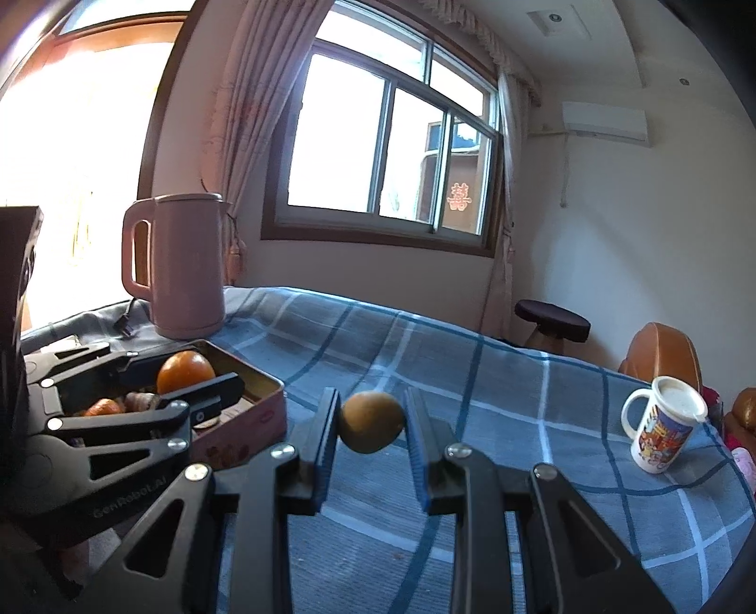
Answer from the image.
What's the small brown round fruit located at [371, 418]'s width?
roughly 26 mm
